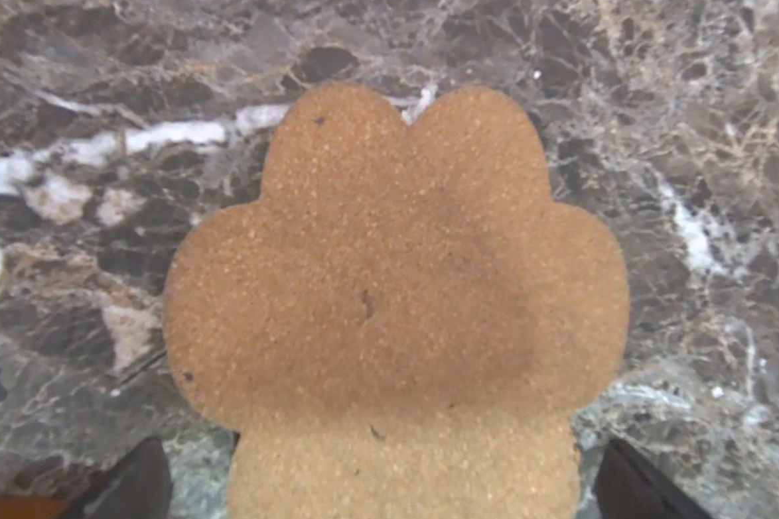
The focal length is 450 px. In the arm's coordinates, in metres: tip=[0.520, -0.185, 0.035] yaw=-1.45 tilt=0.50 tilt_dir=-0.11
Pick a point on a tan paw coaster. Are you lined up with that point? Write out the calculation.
Tan paw coaster: at (398, 308)
Going straight down, the gripper lands at: (367, 429)
Offset right in the picture ≈ 0.007 m
Offset up in the picture ≈ 0.028 m
Picture right, in the arm's axes = (cos(yaw), sin(yaw)) = (cos(-1.45), sin(-1.45)) = (0.121, -0.993)
Picture up, in the arm's axes = (-sin(yaw), cos(yaw)) = (0.993, 0.121)
Move = offset right × picture right + offset up × picture up = 0.007 × (0.121, -0.993) + 0.028 × (0.993, 0.121) = (0.029, -0.004) m
Target = tip + move = (0.520, -0.185) + (0.029, -0.004) = (0.549, -0.189) m
Length of the move = √(0.029² + (-0.004)²) = 0.029 m
Lined up (within 0.02 m)? 0.029 ≥ 0.02, so no
